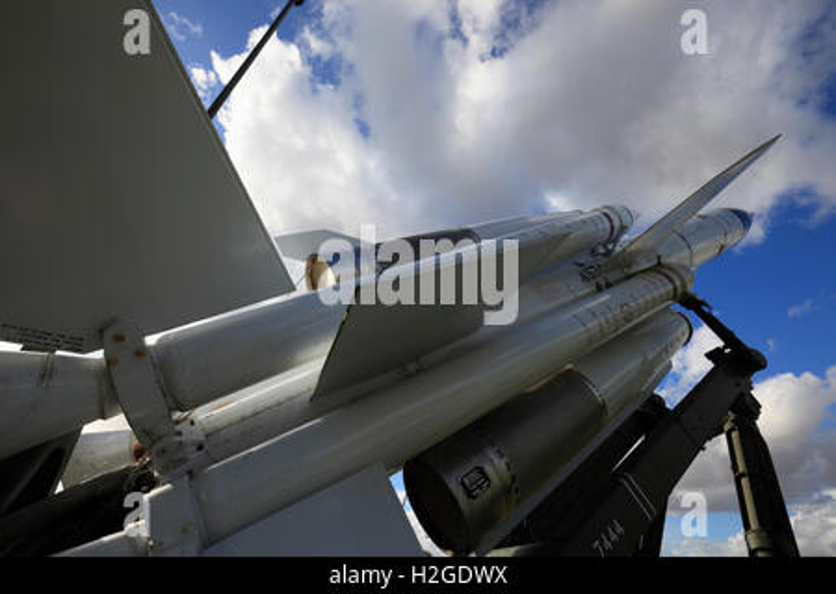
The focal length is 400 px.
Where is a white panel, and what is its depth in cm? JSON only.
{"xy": [331, 524], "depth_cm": 107.5}
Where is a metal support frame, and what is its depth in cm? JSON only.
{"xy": [664, 466], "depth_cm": 173.2}
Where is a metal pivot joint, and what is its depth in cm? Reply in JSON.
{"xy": [147, 401], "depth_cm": 115.4}
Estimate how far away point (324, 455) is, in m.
1.179
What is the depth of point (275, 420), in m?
1.389
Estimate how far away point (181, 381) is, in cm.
120.2
